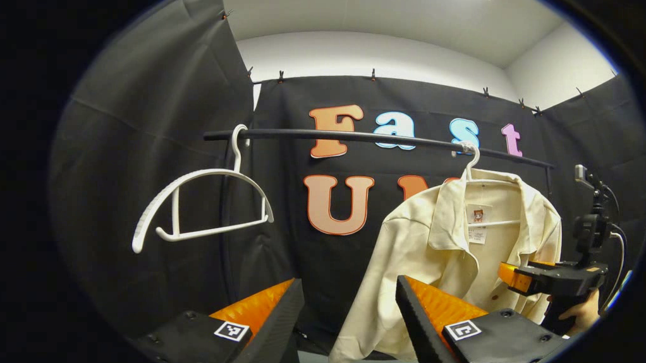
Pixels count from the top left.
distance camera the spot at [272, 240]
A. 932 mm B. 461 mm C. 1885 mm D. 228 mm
A. 932 mm
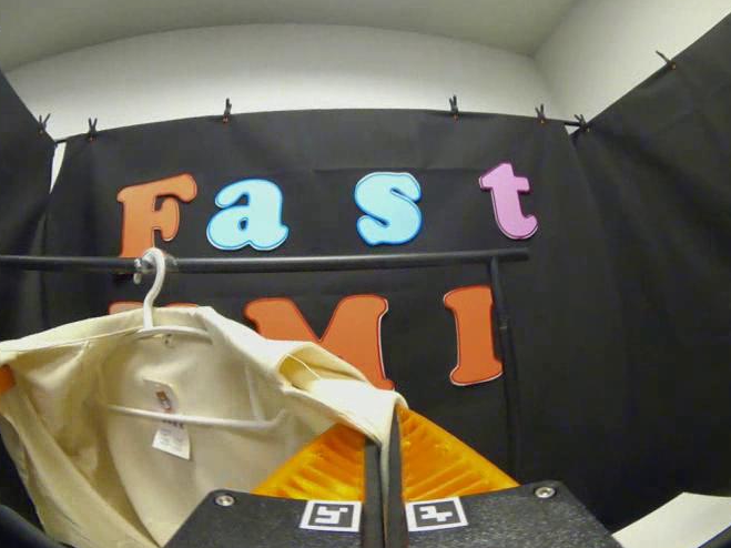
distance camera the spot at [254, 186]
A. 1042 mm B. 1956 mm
A. 1042 mm
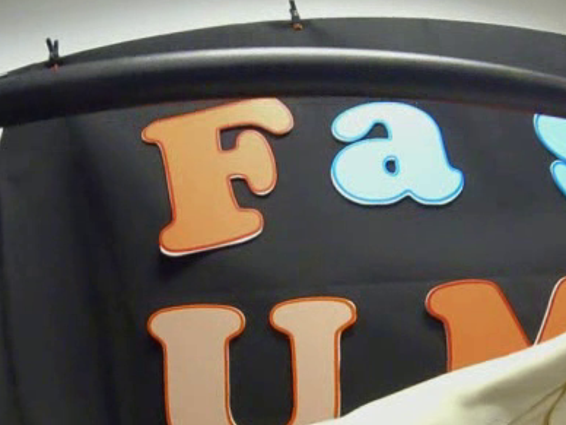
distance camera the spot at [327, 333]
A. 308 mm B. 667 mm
B. 667 mm
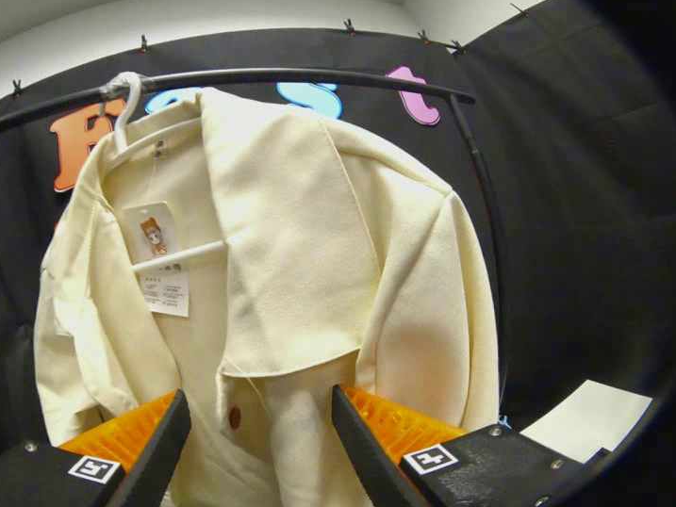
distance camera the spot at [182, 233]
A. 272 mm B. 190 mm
B. 190 mm
